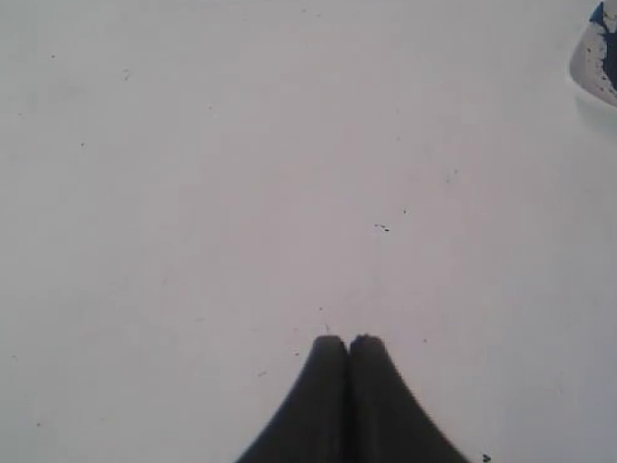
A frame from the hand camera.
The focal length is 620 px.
Q1. Which has the lower depth value, pixel x=399, y=433 or the dish seen at x=593, y=68?
A1. Pixel x=399, y=433.

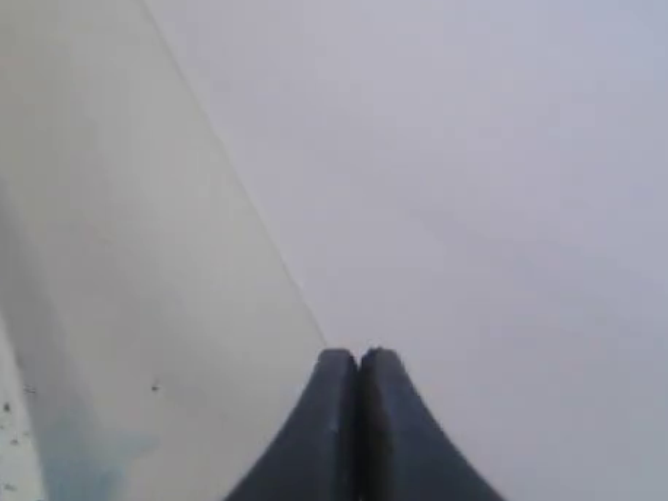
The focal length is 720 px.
Q2. Which has the lower depth value, pixel x=541, y=494 or pixel x=414, y=268?
A2. Pixel x=541, y=494.

